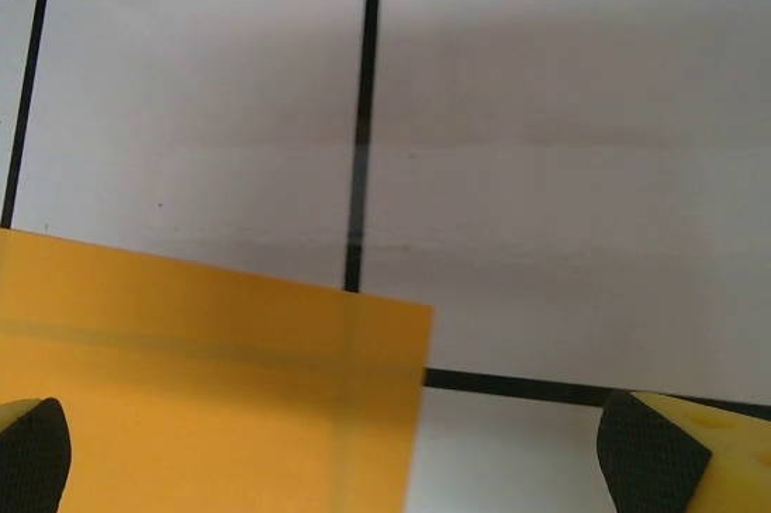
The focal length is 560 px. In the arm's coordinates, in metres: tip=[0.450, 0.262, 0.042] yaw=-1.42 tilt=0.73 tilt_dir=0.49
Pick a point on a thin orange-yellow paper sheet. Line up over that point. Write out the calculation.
Thin orange-yellow paper sheet: at (241, 405)
Spot straight below the gripper: (367, 407)
Error right in the picture ≈ -0.029 m
Error up in the picture ≈ -0.001 m
Picture right, in the arm's axes = (cos(yaw), sin(yaw)) = (cos(-1.42), sin(-1.42)) = (0.150, -0.989)
Picture up, in the arm's axes = (-sin(yaw), cos(yaw)) = (0.989, 0.150)
Move = error right × picture right + error up × picture up = -0.029 × (0.150, -0.989) + (-0.001) × (0.989, 0.150) = (-0.005, 0.029) m
New position = tip + move = (0.450, 0.262) + (-0.005, 0.029) = (0.445, 0.291) m
Length of the move = √((-0.005)² + 0.029²) = 0.029 m
Lined up before the move (within 0.02 m)? 0.029 ≥ 0.02, so no
